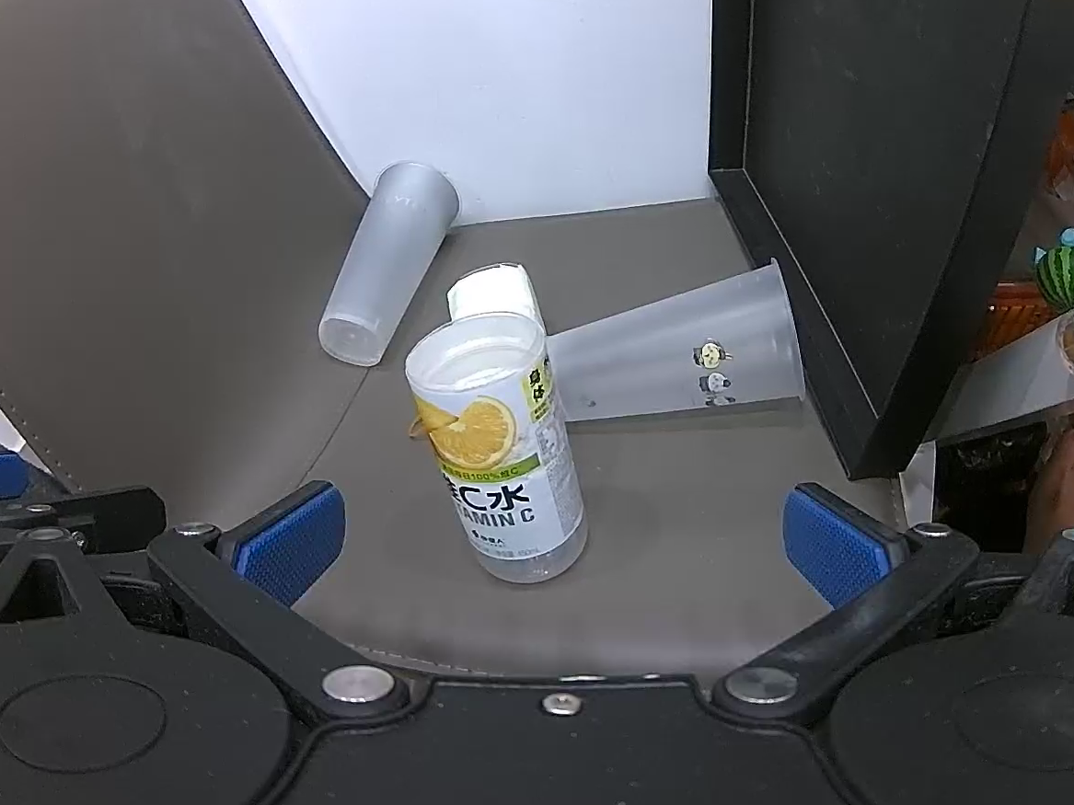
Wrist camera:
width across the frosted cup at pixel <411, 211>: 6.7 centimeters
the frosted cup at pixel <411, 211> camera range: 58.2 centimeters
